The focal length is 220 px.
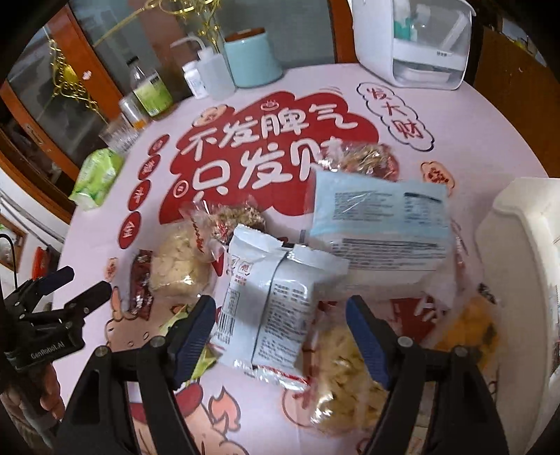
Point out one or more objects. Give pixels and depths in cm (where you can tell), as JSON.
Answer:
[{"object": "white bin", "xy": [525, 266]}, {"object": "round table", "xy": [309, 81], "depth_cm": 35.3}, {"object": "teal canister", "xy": [252, 59], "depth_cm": 31.5}, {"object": "pale blue packet", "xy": [378, 217], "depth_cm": 17.2}, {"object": "white packet", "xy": [277, 298], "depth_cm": 14.1}]

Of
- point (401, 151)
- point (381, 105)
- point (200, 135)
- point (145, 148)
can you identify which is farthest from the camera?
point (145, 148)

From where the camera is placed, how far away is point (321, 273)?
144 mm

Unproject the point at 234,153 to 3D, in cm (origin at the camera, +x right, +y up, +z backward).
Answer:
(-6.6, 12.6, -28.5)

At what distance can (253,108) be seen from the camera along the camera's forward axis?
33.5 centimetres

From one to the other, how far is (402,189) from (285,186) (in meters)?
0.129

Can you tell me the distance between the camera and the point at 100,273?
249 millimetres

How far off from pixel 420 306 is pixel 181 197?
1.021ft

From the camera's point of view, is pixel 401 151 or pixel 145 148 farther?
pixel 145 148

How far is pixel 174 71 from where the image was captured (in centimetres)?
38.4

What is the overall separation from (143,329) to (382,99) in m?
0.504

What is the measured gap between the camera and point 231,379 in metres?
0.163

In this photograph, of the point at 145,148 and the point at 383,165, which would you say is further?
the point at 145,148

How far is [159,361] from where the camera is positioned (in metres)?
0.062

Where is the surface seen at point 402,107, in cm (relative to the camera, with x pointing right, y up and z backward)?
(21.2, 23.3, -27.5)

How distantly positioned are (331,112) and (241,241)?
0.264 metres

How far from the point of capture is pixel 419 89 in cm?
29.7

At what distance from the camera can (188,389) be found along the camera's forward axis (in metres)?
0.163
